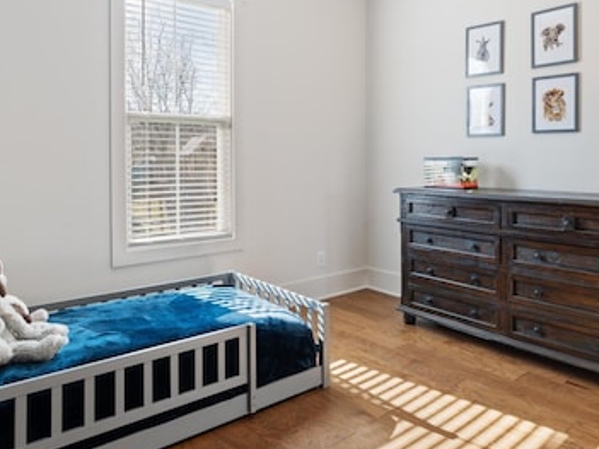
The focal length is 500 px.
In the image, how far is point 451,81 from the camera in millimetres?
3652

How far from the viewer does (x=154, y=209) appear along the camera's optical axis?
3302 millimetres

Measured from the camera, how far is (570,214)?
2.53m

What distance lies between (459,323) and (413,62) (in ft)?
6.82

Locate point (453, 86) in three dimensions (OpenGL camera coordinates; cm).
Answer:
(117, 105, -365)

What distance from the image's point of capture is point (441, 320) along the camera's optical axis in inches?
128

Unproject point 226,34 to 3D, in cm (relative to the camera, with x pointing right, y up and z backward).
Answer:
(-50, 133, -346)

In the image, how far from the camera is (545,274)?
106 inches

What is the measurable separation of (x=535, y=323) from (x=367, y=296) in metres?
1.65

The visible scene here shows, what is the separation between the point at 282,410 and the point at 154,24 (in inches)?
94.2

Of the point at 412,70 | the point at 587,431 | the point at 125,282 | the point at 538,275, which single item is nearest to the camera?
the point at 587,431

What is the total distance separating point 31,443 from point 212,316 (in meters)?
0.85

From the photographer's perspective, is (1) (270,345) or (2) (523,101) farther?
(2) (523,101)

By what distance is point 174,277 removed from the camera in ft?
11.1

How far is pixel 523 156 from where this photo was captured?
326 cm

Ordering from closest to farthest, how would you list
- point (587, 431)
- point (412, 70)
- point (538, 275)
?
point (587, 431), point (538, 275), point (412, 70)

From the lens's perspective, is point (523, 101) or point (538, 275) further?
point (523, 101)

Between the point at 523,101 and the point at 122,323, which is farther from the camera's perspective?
the point at 523,101

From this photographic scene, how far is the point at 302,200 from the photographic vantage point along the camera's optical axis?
398cm

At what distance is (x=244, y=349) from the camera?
2.37m

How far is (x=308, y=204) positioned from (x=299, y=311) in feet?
3.94

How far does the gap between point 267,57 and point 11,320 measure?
7.85 ft

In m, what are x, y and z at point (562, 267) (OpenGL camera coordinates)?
(1.40, -0.22, -2.61)
